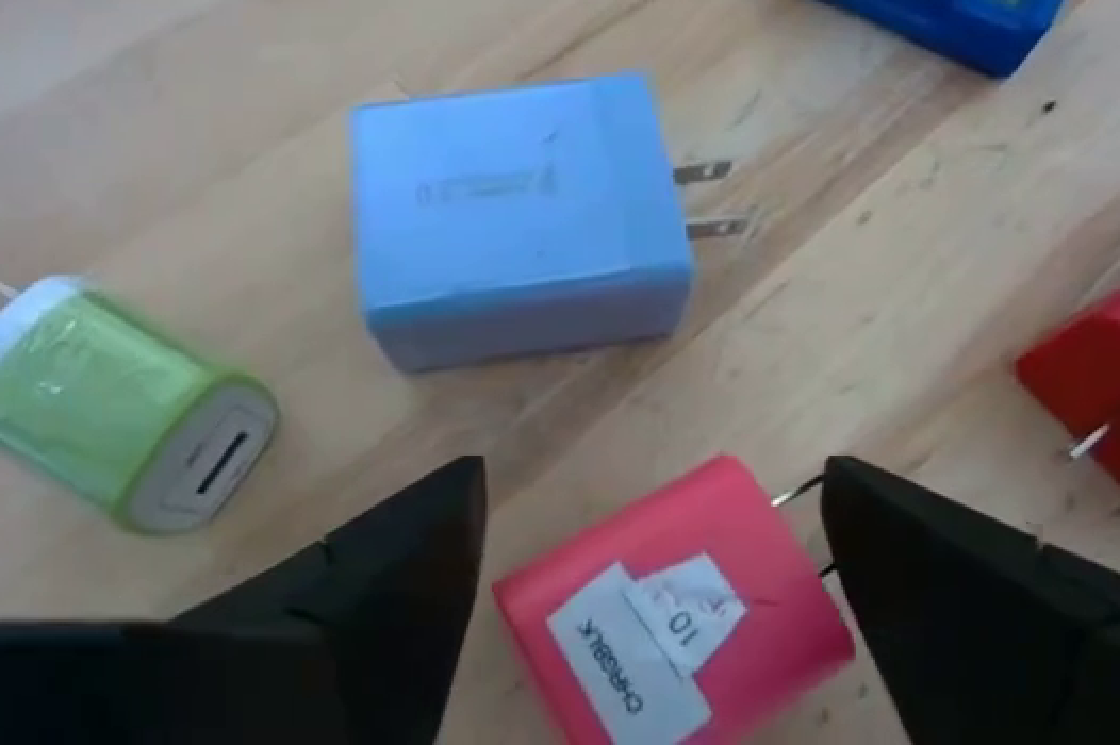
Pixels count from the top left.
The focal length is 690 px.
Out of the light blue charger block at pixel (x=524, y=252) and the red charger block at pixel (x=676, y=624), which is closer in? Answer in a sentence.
Of the light blue charger block at pixel (x=524, y=252) and the red charger block at pixel (x=676, y=624), the shallower in depth is the red charger block.

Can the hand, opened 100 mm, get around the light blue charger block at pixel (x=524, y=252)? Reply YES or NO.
YES

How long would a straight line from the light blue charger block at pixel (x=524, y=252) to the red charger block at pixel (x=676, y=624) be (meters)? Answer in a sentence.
Going straight from the light blue charger block at pixel (x=524, y=252) to the red charger block at pixel (x=676, y=624) covers 0.06 m.

